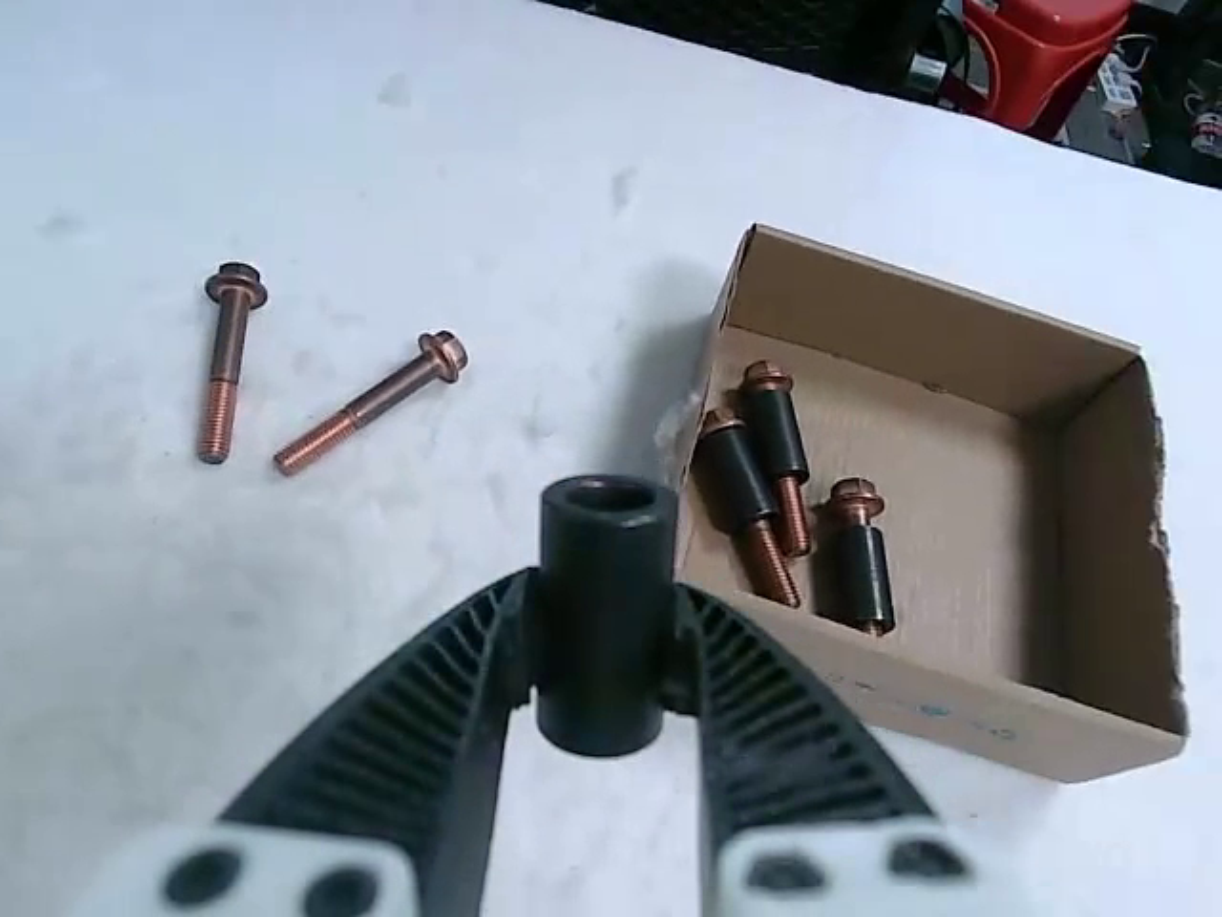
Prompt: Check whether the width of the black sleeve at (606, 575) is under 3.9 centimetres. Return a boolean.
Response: True

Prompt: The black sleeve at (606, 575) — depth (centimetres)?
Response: The camera is 12.2 centimetres from the black sleeve at (606, 575).

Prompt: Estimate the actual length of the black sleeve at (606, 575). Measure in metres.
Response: Somewhere around 0.043 metres.

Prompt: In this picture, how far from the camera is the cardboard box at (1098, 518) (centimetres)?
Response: I'd estimate 30.9 centimetres.

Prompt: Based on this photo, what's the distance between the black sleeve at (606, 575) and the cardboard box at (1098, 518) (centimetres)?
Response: Close to 25.4 centimetres.

